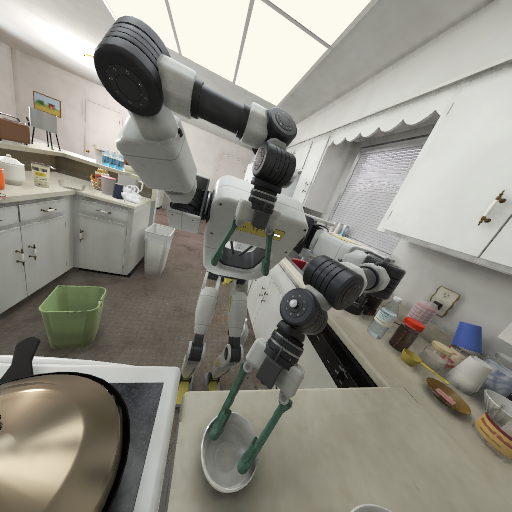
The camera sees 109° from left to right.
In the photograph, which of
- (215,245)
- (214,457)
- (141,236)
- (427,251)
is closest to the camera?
(214,457)

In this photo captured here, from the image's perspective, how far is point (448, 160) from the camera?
84.0 centimetres

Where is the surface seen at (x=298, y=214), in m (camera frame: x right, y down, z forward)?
(0.173, -0.169, 0.733)

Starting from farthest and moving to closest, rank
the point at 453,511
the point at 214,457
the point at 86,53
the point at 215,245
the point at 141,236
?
the point at 86,53
the point at 141,236
the point at 215,245
the point at 453,511
the point at 214,457

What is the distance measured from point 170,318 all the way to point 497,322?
2.147 meters

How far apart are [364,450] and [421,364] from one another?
1.721 ft

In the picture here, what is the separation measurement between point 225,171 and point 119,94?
5.810m

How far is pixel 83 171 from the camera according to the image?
6.571ft

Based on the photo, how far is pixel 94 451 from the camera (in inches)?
8.82

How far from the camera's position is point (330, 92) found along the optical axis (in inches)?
69.46

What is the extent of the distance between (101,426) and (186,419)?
0.156m

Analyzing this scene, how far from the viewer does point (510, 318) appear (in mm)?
773

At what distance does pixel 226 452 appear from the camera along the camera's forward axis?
322 mm

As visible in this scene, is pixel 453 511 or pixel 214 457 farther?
pixel 453 511

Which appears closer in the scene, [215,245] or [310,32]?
[215,245]

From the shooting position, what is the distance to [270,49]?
1464mm

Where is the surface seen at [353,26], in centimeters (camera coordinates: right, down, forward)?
(58.4, -137.5, 107.9)

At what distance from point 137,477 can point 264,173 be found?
1.773 ft

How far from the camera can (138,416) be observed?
325 millimetres

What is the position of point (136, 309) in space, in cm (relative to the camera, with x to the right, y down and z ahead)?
(-113.6, 50.9, 171.3)

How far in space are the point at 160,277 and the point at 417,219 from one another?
2.502 metres

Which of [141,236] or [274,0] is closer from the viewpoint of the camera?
[274,0]

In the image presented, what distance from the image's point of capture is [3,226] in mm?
1111
